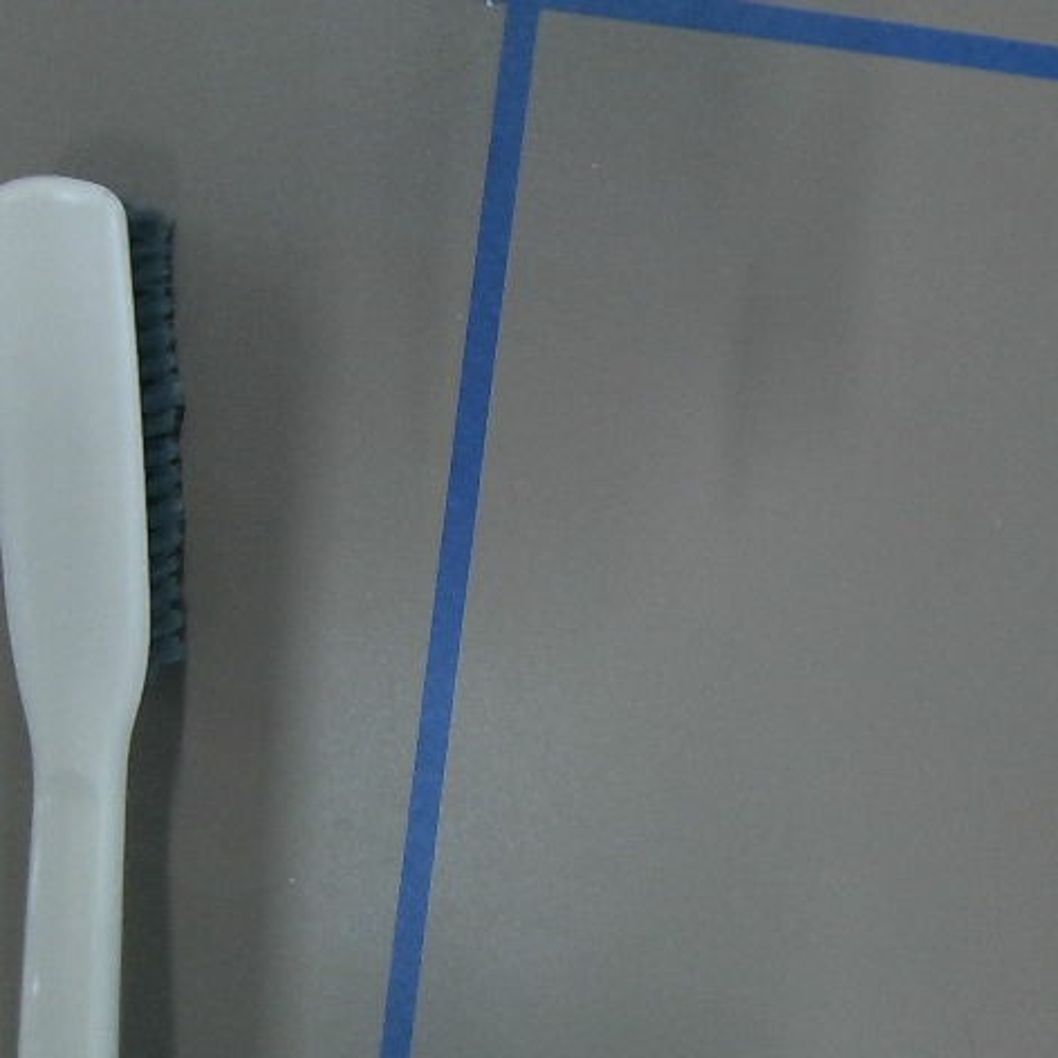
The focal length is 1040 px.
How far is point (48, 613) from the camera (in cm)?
28.2
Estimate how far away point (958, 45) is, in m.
0.315
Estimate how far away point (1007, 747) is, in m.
0.342
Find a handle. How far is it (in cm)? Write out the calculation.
Position in the image: (77, 850)
Edge pixels: (29, 916), (120, 919)
Size in the image = sqrt((120 - 29)^2 + (919 - 916)^2) = 91 px
Physical size: about 2.3 cm
Distance = focal length * physical size / size in the image = 1040 * 2.3 / 91 = 26.3 cm
